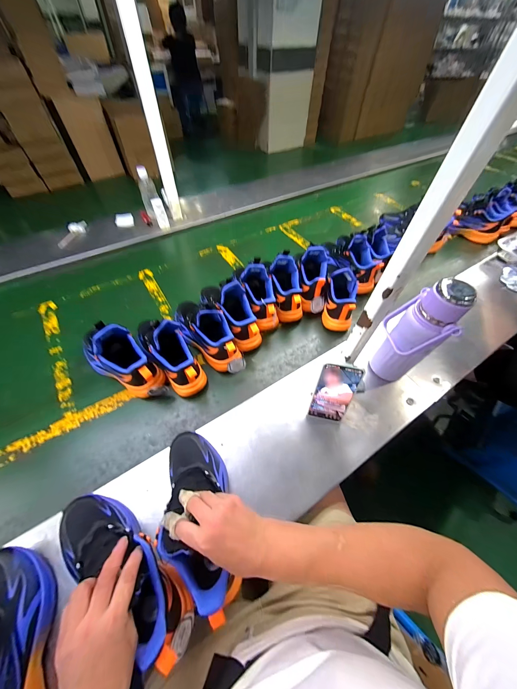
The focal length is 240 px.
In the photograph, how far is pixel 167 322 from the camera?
0.526 metres

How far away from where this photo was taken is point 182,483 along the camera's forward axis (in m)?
0.386

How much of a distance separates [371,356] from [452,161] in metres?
0.476

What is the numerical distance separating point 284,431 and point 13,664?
18.36 inches

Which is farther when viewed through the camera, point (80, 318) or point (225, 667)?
point (80, 318)

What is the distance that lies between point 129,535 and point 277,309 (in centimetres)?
56.8

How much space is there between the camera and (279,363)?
25.22 inches

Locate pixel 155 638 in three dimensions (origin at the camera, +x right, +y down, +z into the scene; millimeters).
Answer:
(-115, 329, 273)

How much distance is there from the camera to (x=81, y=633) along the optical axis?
0.821 ft

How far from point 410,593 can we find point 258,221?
1130 millimetres

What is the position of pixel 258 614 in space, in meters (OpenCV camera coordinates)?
(0.000, 0.436, 0.393)

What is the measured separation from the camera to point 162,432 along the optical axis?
0.536 metres

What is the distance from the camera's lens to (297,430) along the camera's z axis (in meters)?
0.525

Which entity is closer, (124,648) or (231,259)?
(124,648)

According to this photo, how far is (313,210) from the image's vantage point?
112.4cm

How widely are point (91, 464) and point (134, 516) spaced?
14.9 centimetres

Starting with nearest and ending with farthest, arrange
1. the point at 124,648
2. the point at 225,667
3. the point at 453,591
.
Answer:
the point at 453,591 < the point at 124,648 < the point at 225,667

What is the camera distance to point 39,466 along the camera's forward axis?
0.497 m

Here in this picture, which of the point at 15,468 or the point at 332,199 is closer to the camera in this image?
the point at 15,468

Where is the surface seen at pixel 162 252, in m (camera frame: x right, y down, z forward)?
(-0.416, -0.399, 1.059)

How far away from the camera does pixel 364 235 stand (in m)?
0.743

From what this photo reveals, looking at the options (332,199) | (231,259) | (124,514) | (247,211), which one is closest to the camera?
(124,514)

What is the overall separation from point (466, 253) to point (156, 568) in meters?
1.385
